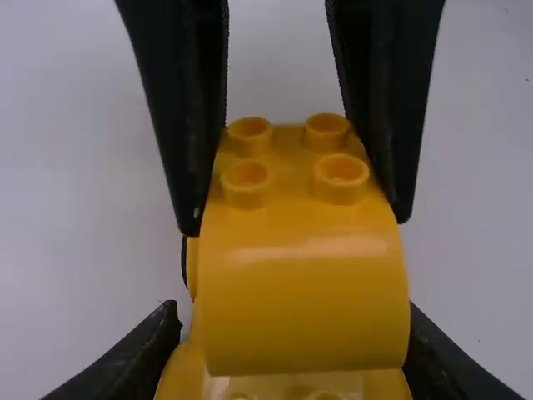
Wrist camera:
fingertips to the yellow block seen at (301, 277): 2 inches
